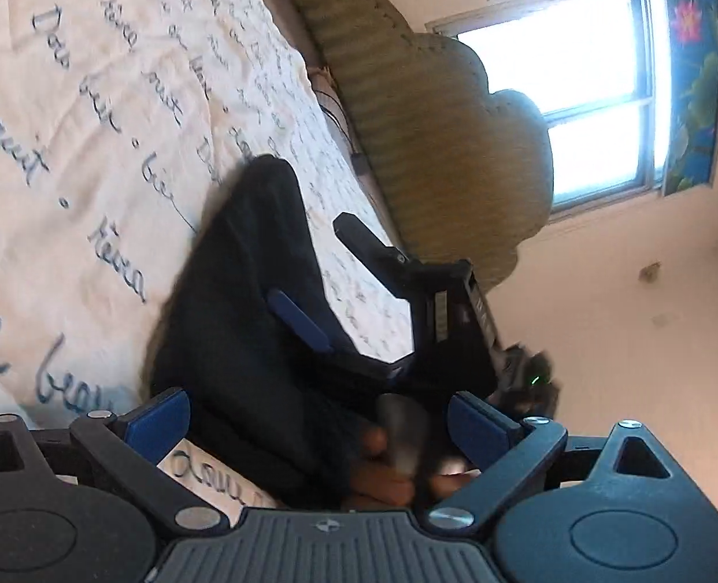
the surface at x=113, y=397 camera depth (centimeters):
13.6
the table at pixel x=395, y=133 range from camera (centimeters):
Not visible.
